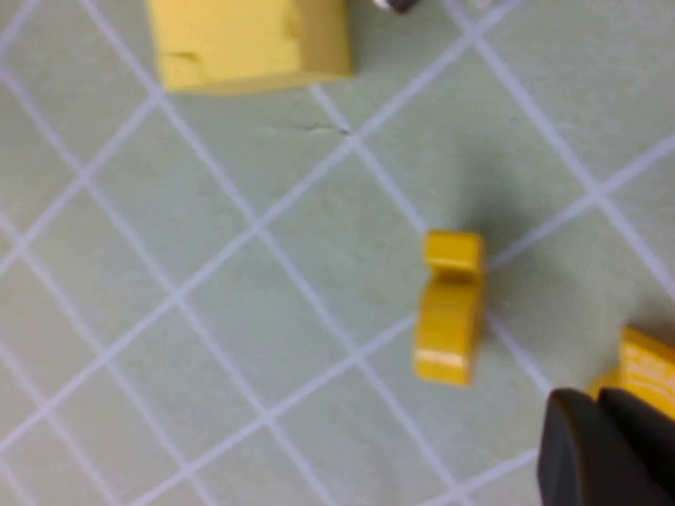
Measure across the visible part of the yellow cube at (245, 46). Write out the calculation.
True size: about 4.6 cm
Edges: (155, 46), (347, 46)
Size in pixels = 347 - 155 = 192 px
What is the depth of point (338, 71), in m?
0.15
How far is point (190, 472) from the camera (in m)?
0.21
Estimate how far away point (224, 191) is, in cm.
18.6
